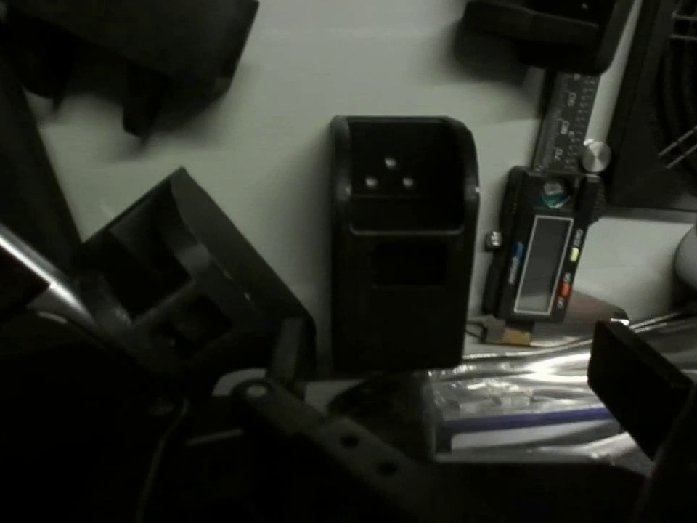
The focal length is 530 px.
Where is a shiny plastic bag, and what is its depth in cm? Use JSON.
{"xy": [523, 393], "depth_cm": 21.5}
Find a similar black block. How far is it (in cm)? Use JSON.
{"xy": [195, 268], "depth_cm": 16.7}
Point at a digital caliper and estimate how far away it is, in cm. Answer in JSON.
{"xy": [544, 254], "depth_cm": 20.5}
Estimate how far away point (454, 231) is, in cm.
16.5
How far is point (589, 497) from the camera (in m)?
0.087
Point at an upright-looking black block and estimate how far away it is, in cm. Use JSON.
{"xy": [402, 291], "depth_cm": 17.1}
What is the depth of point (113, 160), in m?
0.197
